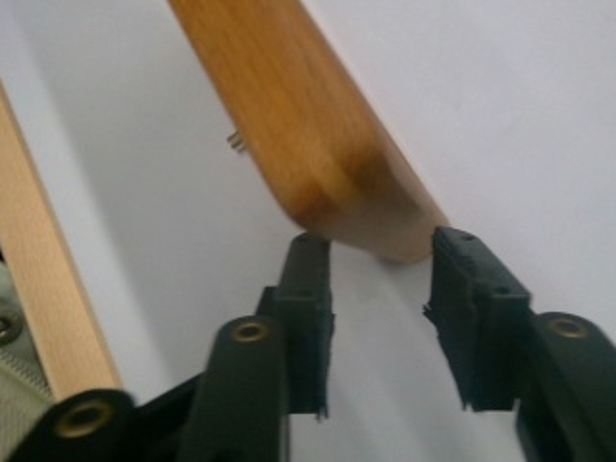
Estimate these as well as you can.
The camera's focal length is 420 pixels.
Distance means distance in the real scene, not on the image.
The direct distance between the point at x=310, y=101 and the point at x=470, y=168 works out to 0.148 m.
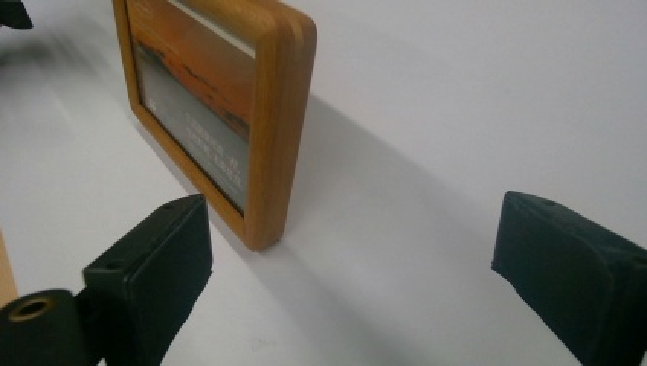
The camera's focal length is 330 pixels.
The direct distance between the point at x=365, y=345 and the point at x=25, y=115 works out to 0.341 m.
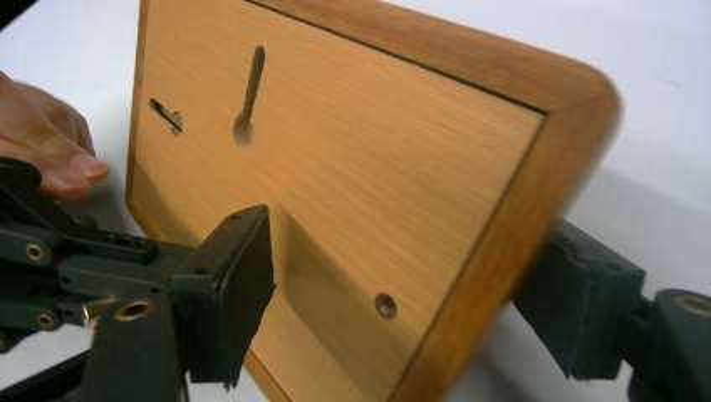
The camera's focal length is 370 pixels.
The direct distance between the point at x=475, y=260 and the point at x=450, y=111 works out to 0.031 m.
